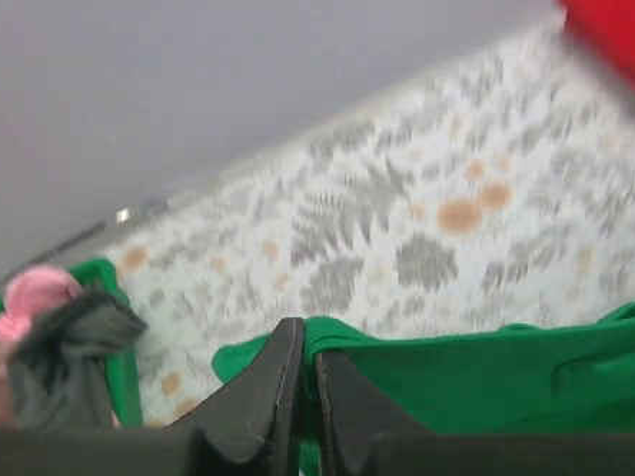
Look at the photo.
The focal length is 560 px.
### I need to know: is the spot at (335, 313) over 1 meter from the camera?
Nope

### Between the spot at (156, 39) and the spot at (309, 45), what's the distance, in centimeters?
16.2 centimeters

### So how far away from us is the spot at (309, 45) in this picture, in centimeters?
60.9 centimeters

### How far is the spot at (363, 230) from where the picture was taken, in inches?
22.4 inches

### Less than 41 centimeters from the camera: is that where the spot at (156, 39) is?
Nope

